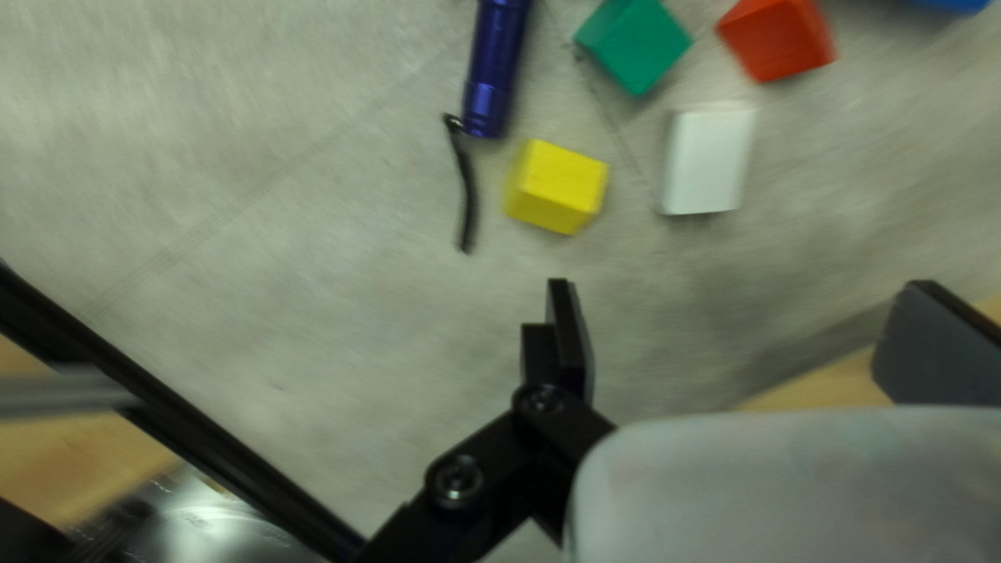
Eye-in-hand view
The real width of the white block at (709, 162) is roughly 42 millimetres.
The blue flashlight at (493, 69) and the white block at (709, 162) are 119 millimetres apart.
